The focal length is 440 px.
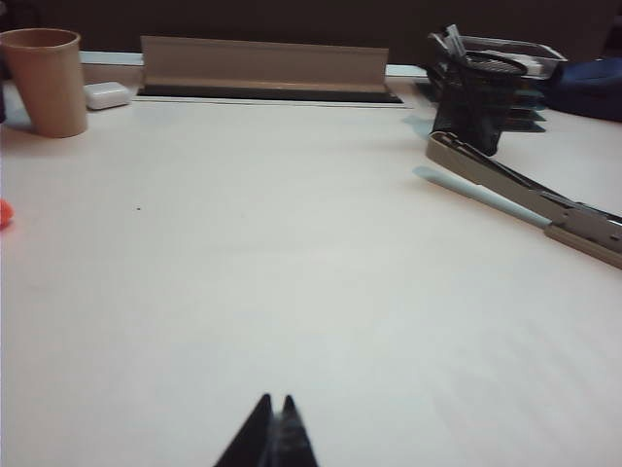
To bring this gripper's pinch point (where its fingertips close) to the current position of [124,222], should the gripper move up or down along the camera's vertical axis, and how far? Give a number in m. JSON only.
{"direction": "up", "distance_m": 0.048}

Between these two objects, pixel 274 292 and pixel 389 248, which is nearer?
pixel 274 292

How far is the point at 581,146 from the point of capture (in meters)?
0.578

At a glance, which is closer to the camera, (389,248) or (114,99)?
(389,248)

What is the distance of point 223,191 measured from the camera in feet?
1.330

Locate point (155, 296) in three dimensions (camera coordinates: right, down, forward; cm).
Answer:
(-10.7, 4.0, 29.0)

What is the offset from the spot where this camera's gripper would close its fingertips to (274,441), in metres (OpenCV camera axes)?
(0.000, 0.005, -0.002)

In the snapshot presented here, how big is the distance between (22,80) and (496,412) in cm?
48.1

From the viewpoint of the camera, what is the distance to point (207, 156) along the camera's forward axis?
460 millimetres

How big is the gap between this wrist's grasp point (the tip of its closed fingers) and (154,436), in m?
0.152

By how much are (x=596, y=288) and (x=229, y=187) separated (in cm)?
31.6

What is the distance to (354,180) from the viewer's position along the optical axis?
17.51 inches

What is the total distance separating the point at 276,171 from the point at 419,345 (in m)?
0.240

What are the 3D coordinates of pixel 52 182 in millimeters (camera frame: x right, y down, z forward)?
(-234, -46, 390)

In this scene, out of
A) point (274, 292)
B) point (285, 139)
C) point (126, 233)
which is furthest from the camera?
point (285, 139)

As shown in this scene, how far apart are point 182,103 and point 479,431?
0.506m

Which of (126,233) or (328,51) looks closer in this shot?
(126,233)

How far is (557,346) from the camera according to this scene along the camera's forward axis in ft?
0.940

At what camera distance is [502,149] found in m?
0.546

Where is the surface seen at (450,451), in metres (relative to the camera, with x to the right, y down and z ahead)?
(0.066, 0.109, 0.222)

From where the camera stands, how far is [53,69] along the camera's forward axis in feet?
1.374

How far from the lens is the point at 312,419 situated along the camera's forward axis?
22.9 centimetres

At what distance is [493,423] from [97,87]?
541 mm

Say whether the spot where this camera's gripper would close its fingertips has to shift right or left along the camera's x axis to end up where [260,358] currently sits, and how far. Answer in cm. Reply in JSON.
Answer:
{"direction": "left", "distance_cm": 2.5}

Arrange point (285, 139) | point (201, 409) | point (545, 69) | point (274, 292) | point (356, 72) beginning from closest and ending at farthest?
point (201, 409) < point (274, 292) < point (285, 139) < point (545, 69) < point (356, 72)

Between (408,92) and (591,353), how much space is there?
508 millimetres

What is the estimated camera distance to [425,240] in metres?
0.370
